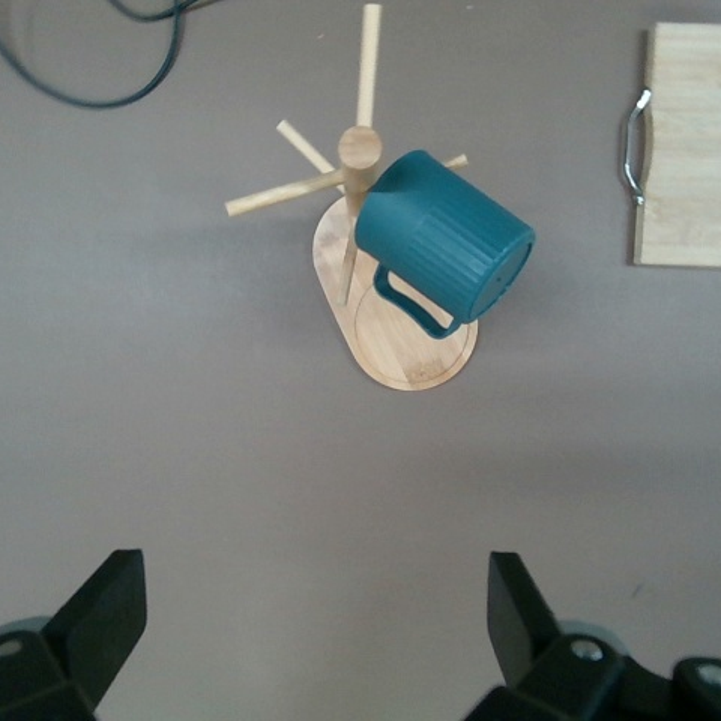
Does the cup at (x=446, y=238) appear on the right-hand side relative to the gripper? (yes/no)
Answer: yes
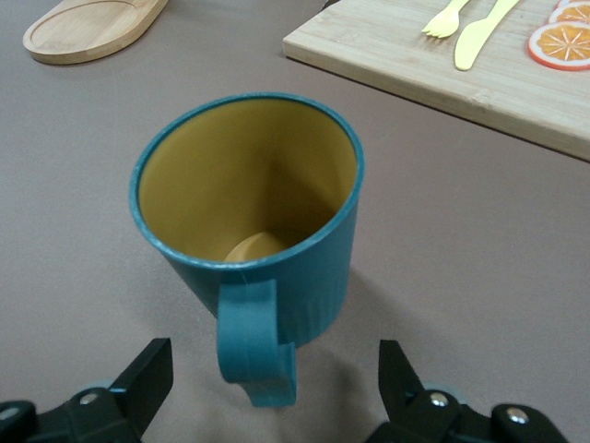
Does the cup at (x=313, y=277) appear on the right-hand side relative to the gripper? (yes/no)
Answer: yes
